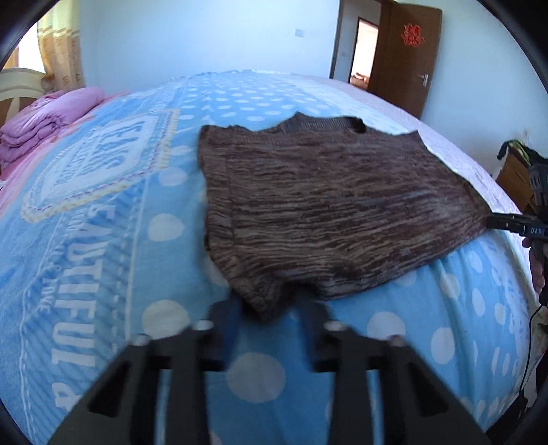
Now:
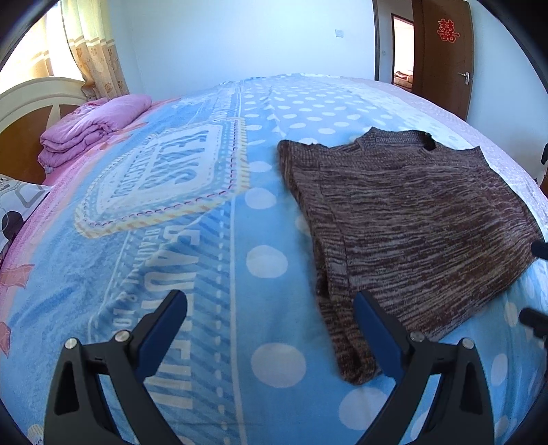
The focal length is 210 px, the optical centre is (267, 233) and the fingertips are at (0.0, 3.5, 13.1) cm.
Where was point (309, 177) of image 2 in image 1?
[217, 152]
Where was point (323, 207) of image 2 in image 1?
[221, 174]
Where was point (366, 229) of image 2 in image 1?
[261, 193]
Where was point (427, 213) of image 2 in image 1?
[339, 181]
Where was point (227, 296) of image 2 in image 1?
[128, 259]
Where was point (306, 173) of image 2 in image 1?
[216, 149]
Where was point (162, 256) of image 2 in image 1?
[83, 229]
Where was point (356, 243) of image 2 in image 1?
[246, 203]
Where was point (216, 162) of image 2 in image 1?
[144, 148]
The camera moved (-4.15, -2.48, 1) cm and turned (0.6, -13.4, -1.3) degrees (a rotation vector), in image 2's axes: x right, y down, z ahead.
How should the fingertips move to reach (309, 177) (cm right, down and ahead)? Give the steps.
Match in image 1: (217, 152)
Lens distortion: too large to triangulate
Depth ≈ 20.4 cm
Right of the camera ≈ 4.2 cm
Down from the camera ≈ -5.7 cm
From the fingertips = (right, down, depth) - fingertips = (4.2, -5.7, 20.4) - (0.0, 3.5, 13.1) = (4.2, -9.2, 7.3) cm
Between the fingers? no
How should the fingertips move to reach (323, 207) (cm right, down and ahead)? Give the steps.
Match in image 1: (221, 174)
Lens distortion: small
Corrected for the turn = (221, 174) rotated by (-0.6, 13.4, 1.3) degrees = (272, 177)
Shift in x = 272 - 323 = -51 px
Pixels from centre = 272 - 267 = 5 px
Depth = (focal length × move right - pixels from centre × move ahead) / shift = (210 × (-4.15) - 5 × 1) / (-51) = (-871.5 - 5) / (-51) = -876.5 / (-51) = 17.2 cm
Right of the camera = (x - centre x) × depth / focal length = (323 - 267) × 17.2 / 210 = 4.6 cm
Down from the camera = (y - centre y) × depth / focal length = (207 - 233) × 17.2 / 210 = -2.1 cm
From the fingertips = (right, down, depth) - fingertips = (4.6, -2.1, 17.2) - (0.0, 3.5, 13.1) = (4.6, -5.6, 4.1) cm
Between the fingers? no
